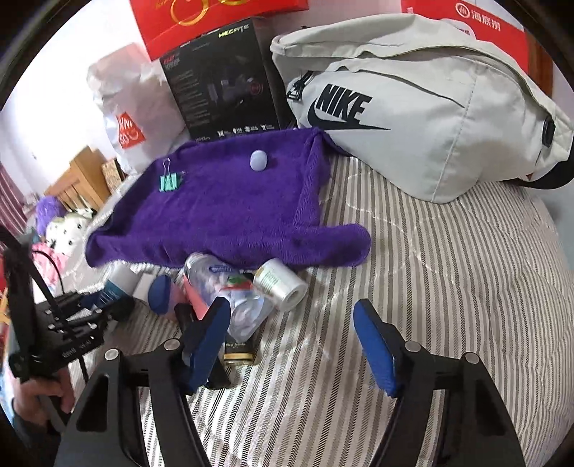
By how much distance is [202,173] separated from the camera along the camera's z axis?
0.325 m

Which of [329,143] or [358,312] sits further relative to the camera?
[329,143]

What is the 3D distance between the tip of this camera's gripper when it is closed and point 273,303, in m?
0.027

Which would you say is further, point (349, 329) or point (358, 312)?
point (349, 329)

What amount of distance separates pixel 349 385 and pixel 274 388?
0.052 meters

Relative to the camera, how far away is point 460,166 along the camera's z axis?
0.505 feet

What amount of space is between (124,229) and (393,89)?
1.344 ft

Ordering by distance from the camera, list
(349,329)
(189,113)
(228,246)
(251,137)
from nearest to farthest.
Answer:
(349,329), (228,246), (251,137), (189,113)

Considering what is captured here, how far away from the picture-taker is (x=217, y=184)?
0.962ft

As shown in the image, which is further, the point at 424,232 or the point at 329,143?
the point at 329,143

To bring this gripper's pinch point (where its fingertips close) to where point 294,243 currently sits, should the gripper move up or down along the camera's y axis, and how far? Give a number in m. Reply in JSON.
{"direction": "up", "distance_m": 0.038}

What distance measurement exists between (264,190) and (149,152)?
33.7 centimetres

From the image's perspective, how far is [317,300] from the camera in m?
0.169

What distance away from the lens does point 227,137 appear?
405mm

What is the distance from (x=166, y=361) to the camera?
5.9 cm

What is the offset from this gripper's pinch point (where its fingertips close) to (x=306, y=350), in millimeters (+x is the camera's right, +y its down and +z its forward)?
(9, 39, 16)

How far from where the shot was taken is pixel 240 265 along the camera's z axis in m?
0.187

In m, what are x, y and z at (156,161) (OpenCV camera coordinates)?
(-0.271, -0.167, 0.359)

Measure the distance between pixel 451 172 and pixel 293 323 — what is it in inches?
7.86

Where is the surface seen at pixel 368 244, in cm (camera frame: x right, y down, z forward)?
(5.9, 0.0, 16.3)

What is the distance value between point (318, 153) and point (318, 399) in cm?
23.9

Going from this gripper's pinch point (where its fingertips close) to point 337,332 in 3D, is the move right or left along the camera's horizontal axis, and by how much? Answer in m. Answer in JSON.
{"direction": "right", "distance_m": 0.032}

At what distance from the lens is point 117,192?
0.416m

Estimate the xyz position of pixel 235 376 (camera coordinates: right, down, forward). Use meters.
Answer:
(-0.042, 0.098, 0.140)

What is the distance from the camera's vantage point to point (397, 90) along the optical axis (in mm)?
154

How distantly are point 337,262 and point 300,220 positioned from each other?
4.5cm

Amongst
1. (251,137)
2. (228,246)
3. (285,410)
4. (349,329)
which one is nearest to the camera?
(285,410)
